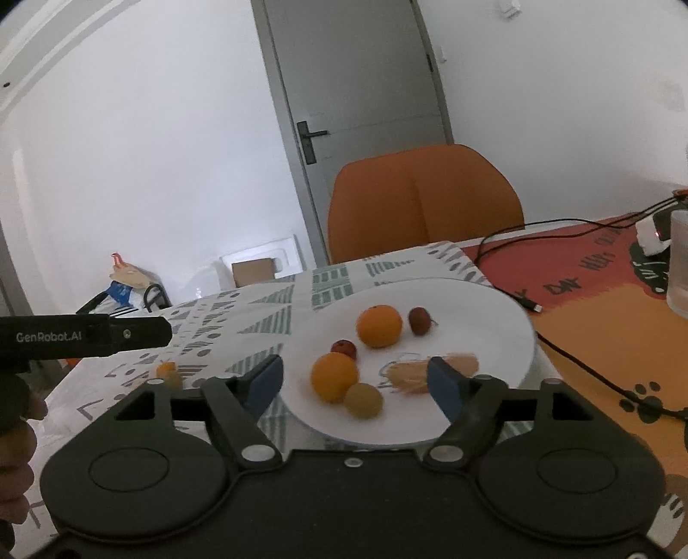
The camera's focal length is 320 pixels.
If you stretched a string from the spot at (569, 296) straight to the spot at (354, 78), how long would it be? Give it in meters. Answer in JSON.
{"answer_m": 1.57}

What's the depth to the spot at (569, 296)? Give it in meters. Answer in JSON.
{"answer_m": 0.31}

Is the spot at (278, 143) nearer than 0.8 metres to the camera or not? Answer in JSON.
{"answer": false}

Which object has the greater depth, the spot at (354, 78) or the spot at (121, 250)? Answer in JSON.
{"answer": "spot at (121, 250)"}

